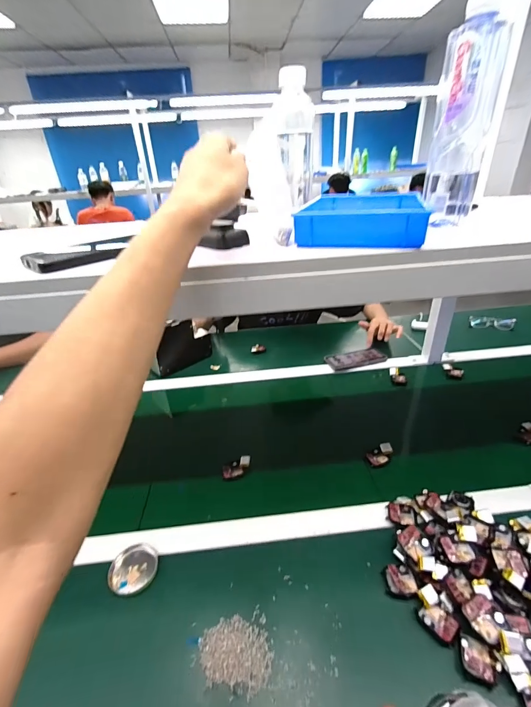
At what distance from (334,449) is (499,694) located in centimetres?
84.7

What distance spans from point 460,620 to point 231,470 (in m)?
0.384

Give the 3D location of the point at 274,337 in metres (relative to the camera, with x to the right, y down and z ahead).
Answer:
(0.030, -0.057, 1.133)

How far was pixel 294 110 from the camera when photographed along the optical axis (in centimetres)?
50.9

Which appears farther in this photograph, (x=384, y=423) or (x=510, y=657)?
(x=384, y=423)

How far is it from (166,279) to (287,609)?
43.8cm

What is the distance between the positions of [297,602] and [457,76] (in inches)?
26.03

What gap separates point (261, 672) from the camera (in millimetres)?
369

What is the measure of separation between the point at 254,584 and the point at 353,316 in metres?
0.995

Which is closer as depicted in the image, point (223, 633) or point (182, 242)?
point (182, 242)

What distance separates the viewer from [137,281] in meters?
0.210

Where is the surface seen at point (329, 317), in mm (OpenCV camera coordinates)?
(248, -140, 1268)

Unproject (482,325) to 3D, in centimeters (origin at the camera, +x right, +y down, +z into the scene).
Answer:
(73.4, -9.5, 110.4)

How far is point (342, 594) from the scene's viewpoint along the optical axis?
0.434 m

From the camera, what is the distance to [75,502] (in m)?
0.176

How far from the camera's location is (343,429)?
1.187m

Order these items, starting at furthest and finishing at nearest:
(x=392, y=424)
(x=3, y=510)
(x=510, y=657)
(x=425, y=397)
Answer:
(x=392, y=424)
(x=425, y=397)
(x=510, y=657)
(x=3, y=510)

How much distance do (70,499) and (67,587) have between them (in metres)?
0.376

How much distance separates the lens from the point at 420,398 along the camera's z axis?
984 millimetres

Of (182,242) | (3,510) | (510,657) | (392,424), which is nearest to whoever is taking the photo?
(3,510)

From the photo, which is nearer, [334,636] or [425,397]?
[334,636]

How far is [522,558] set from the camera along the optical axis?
439mm

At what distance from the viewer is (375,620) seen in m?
0.407
